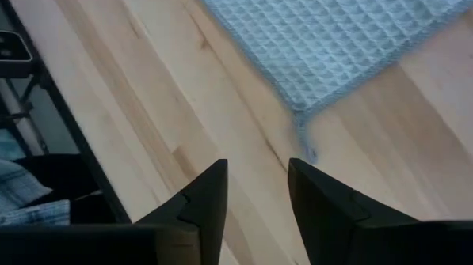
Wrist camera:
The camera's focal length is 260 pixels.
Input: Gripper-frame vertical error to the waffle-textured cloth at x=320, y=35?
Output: up by 5.4 cm
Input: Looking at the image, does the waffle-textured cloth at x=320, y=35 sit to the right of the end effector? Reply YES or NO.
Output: YES
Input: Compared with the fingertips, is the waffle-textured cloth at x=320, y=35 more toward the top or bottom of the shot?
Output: top
